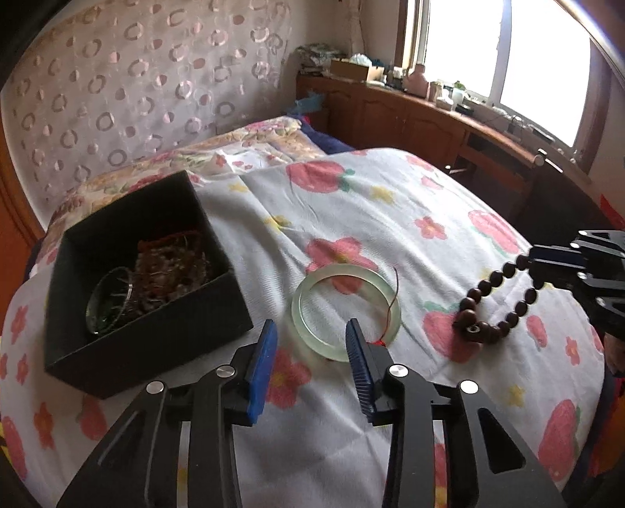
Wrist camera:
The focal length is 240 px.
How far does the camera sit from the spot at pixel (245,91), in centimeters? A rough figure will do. 148 cm
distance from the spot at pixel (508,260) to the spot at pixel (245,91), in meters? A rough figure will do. 2.02 m
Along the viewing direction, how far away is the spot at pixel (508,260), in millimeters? 194 mm
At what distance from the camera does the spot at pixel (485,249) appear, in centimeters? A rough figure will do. 20 cm
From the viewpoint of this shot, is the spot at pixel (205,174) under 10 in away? no
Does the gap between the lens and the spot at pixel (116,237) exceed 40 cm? no
